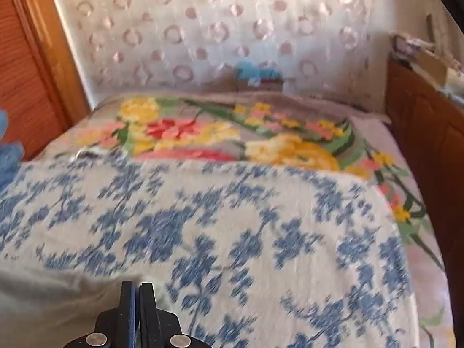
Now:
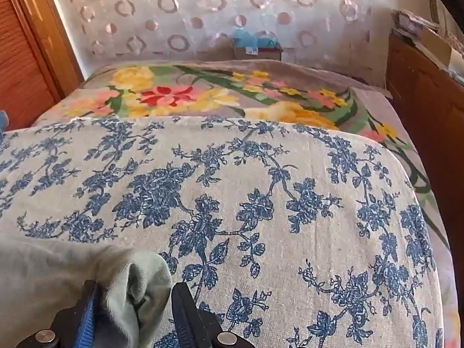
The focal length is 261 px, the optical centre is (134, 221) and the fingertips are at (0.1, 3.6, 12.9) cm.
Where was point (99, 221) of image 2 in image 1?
[112, 255]
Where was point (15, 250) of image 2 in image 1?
[33, 281]
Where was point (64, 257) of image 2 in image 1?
[77, 287]
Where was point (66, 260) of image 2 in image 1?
[79, 290]
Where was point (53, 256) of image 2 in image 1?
[68, 286]
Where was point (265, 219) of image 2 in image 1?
[254, 256]
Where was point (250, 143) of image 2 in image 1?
[245, 187]
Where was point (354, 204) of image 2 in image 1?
[335, 240]
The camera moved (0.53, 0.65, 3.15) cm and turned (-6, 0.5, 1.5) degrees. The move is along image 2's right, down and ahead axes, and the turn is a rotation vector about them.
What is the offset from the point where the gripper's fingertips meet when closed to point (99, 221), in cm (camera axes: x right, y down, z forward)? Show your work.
Match in image 1: (112, 255)
Lens distortion: small
Corrected for the turn = (112, 255) rotated by (6, -0.5, -1.5) degrees = (110, 228)
Disparity in x = 110 − 99 = 11 px
Pixels from centre = 110 − 134 = -24 px
Depth = (focal length × move right − pixels from centre × move ahead) / disparity = (261 × 0.53 − (-24) × 3.15) / 11 = (138.33 − (-75.6)) / 11 = 213.93 / 11 = 19.4 cm
Right of the camera = (x − centre x) × depth / focal length = (99 − 134) × 19.4 / 261 = -2.6 cm
Down from the camera = (y − centre y) × depth / focal length = (221 − 221) × 19.4 / 261 = 0.0 cm
Offset = (right, down, depth) − fingertips = (-2.6, 0.0, 19.4) − (0.1, 3.6, 12.9) = (-2.7, -3.6, 6.5) cm
Between the fingers? no
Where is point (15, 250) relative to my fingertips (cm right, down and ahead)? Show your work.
Match in image 1: (33, 281)
Lens distortion: too large to triangulate
Depth ≈ 16.7 cm
Right of the camera ≈ -8.3 cm
Down from the camera ≈ 2.1 cm
Offset = (right, down, depth) − fingertips = (-8.3, 2.1, 16.7) − (0.1, 3.6, 12.9) = (-8.4, -1.5, 3.8) cm
Between the fingers? no
